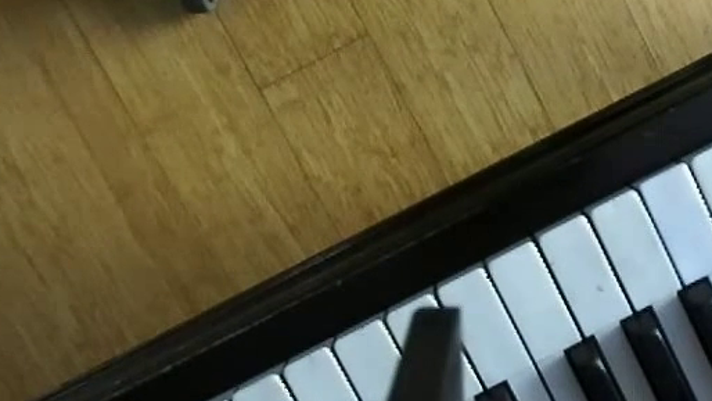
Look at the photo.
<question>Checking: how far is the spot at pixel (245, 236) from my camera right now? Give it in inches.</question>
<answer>46.2 inches.</answer>
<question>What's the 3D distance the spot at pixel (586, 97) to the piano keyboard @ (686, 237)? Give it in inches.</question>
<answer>29.4 inches.</answer>
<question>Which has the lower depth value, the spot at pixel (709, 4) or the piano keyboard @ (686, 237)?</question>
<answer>The piano keyboard @ (686, 237).</answer>
